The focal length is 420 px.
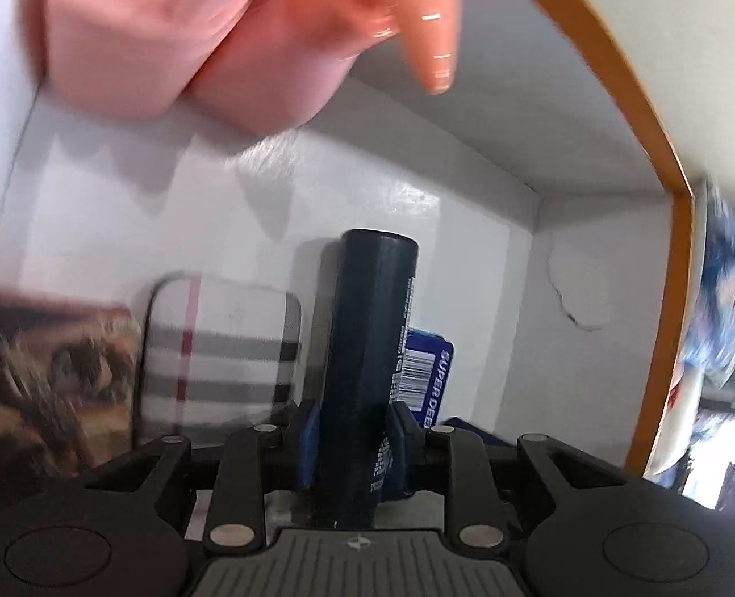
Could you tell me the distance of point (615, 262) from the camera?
23.4 cm

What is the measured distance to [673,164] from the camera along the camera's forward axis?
16.7 centimetres

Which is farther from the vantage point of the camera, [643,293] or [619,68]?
[643,293]

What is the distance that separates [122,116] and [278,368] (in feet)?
0.337

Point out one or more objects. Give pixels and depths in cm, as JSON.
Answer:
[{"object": "tall dark spray can", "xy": [372, 319], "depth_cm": 13.6}]

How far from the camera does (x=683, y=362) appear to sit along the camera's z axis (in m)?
0.594

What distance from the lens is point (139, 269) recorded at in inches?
4.71

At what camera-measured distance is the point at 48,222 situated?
0.099 m

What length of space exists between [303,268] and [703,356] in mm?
720

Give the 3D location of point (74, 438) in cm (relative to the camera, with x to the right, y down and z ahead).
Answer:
(-8.6, 4.1, 9.7)

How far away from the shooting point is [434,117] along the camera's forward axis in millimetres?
193

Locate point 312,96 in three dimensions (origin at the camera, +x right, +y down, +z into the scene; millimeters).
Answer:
(-17, -62, 117)

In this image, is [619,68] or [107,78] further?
[619,68]

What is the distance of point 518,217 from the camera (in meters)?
0.254

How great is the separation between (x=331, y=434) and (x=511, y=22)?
6.01 inches

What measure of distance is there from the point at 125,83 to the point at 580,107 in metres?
0.171

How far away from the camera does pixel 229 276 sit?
139 millimetres

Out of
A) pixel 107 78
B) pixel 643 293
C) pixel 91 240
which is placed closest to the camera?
pixel 107 78
